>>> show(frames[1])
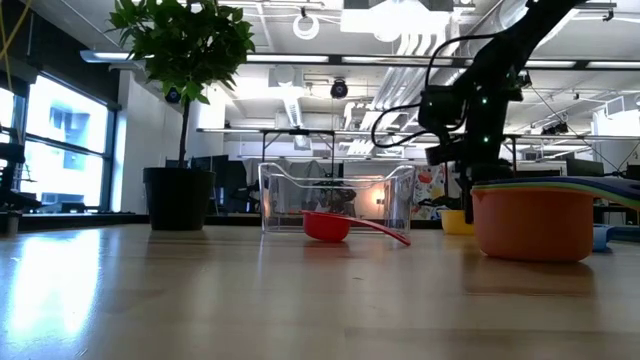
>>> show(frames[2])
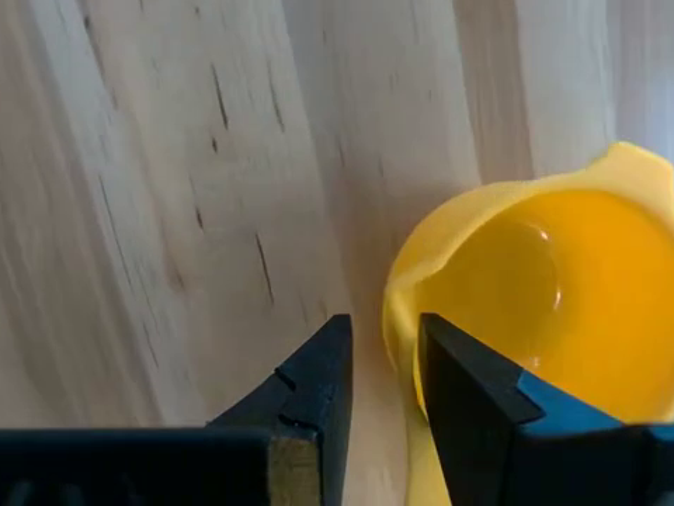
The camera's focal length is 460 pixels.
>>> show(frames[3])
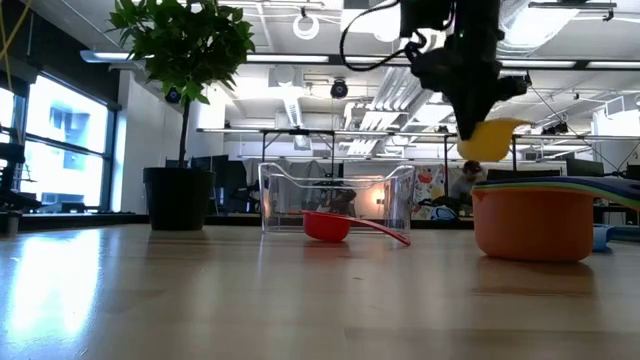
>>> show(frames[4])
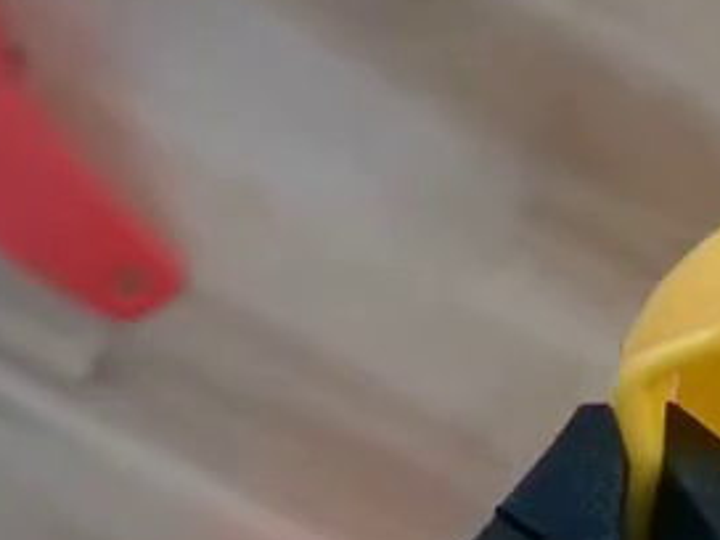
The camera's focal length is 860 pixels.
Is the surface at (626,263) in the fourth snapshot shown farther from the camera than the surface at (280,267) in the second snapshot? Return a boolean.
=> True
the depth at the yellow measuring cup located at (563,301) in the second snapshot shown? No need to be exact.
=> 13 cm.
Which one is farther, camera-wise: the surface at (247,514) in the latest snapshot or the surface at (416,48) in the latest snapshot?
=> The surface at (247,514) in the latest snapshot.
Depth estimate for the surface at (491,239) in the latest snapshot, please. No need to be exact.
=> 24 cm.
